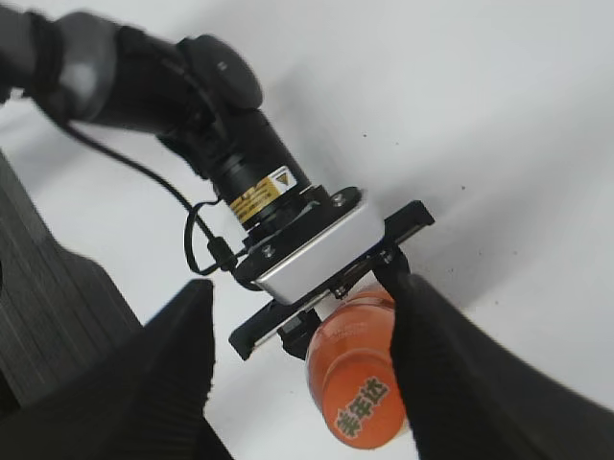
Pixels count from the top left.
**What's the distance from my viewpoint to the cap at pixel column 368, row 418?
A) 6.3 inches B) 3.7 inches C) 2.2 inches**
A

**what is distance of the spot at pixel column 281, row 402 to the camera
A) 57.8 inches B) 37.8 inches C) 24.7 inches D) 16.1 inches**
D

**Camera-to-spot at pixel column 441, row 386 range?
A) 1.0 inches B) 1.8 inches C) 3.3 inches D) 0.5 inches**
C

